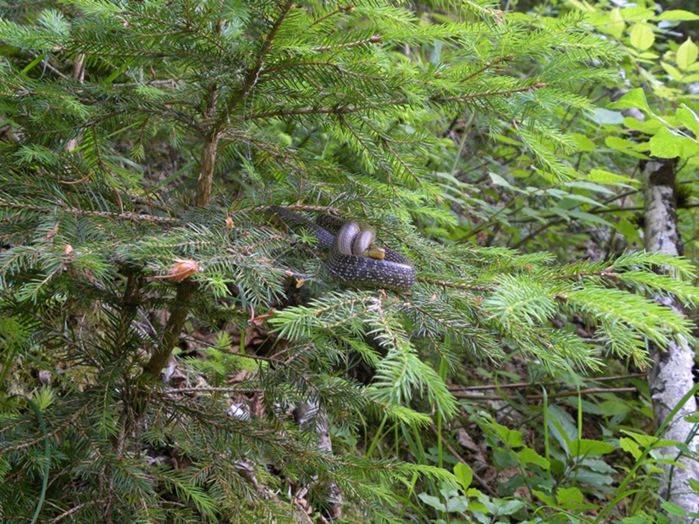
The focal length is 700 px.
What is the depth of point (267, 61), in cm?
54.9
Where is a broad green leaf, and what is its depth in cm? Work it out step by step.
Pixel: (611, 178)
Opposite edges: (588, 175), (639, 183)
Span in the image = √((639 − 588)² + (183 − 175)²) = 52 px
Physical span ≈ 7.1 cm
Depth = focal length × physical span / span in the image = 700 × 7.1 / 52 = 95.6 cm
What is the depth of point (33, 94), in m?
0.57
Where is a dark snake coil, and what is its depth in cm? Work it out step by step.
Pixel: (351, 253)
Opposite edges: (272, 207), (411, 286)
Span in the image = √((411 − 272)² + (286 − 207)²) = 160 px
Physical span ≈ 13.4 cm
Depth = focal length × physical span / span in the image = 700 × 13.4 / 160 = 58.6 cm
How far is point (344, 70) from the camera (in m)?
0.54
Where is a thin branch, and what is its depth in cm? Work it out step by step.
Pixel: (172, 327)
Opposite edges: (152, 374), (191, 280)
Span in the image = √((191 − 152)² + (374 − 280)²) = 102 px
Physical span ≈ 9.0 cm
Depth = focal length × physical span / span in the image = 700 × 9.0 / 102 = 61.8 cm
